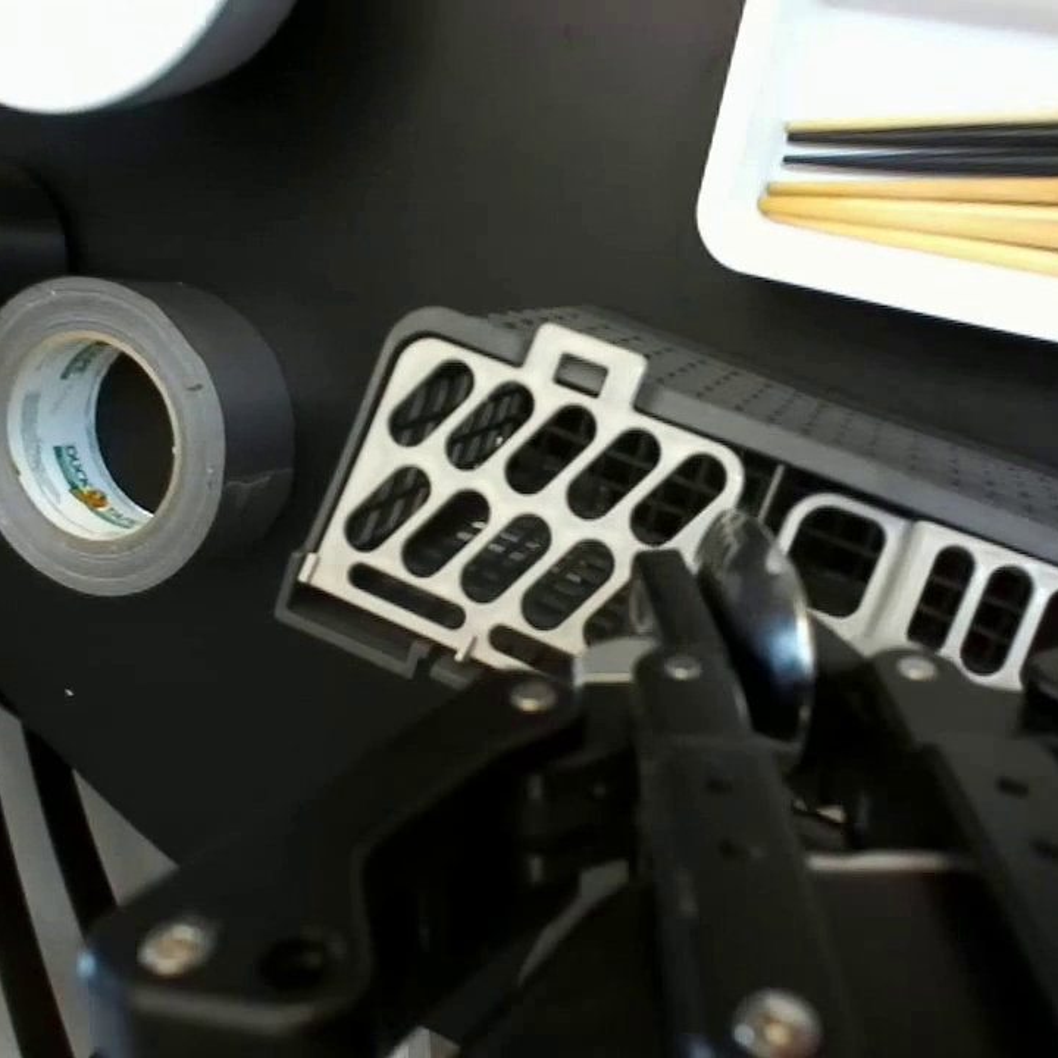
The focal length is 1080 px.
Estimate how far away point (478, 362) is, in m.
0.254
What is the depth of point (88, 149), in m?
0.439
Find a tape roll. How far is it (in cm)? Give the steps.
Position in the image: (218, 426)
Opposite edges: (127, 285), (127, 595)
Span in the image = 595 - 285 = 310 px
Physical span ≈ 11.5 cm
Depth = focal length · physical span / span in the image = 1080 · 11.5 / 310 = 40.1 cm
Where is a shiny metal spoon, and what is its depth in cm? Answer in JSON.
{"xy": [785, 638], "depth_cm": 14.0}
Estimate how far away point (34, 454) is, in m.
0.425
